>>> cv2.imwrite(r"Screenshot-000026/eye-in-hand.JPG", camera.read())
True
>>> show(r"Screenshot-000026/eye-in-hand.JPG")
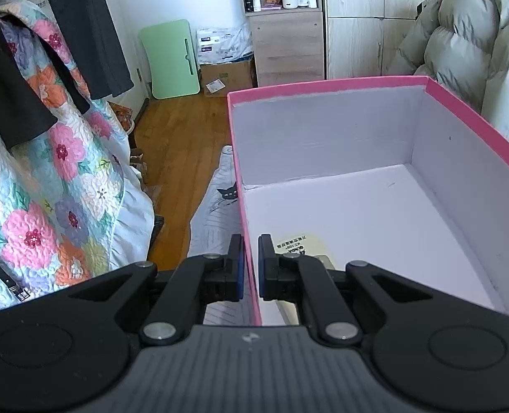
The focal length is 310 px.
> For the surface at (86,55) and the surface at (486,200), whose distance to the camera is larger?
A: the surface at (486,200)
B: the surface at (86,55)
B
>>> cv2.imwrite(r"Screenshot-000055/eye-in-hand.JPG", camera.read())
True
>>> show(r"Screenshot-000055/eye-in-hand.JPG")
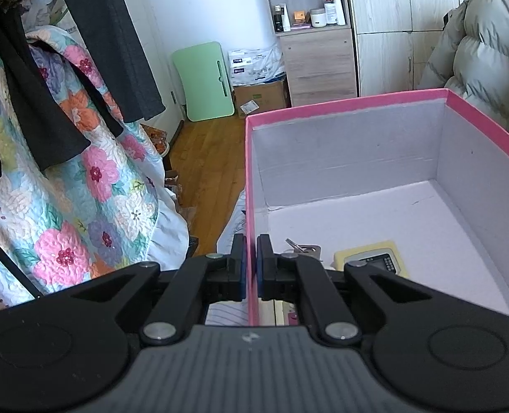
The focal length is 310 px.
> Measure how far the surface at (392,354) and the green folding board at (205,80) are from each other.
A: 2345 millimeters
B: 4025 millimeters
A
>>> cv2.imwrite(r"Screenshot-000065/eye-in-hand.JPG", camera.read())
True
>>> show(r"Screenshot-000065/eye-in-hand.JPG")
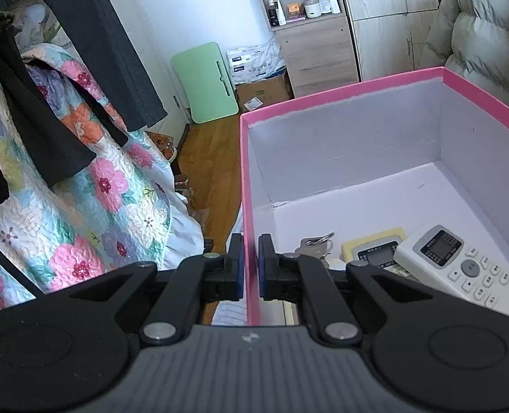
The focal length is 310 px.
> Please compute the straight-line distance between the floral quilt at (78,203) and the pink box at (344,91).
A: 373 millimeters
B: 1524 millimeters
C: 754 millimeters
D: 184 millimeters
C
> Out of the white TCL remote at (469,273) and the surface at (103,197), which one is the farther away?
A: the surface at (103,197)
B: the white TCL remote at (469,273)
A
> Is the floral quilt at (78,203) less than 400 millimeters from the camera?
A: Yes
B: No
B
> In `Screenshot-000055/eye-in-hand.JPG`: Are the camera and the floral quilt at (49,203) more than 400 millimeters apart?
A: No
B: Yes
B
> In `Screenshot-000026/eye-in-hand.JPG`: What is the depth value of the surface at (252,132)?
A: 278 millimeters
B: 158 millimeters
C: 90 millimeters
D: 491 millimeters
A
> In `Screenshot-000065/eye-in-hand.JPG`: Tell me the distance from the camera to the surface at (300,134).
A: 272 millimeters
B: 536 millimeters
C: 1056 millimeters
A
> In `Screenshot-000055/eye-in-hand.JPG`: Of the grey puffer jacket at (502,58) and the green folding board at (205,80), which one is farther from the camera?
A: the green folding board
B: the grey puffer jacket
A
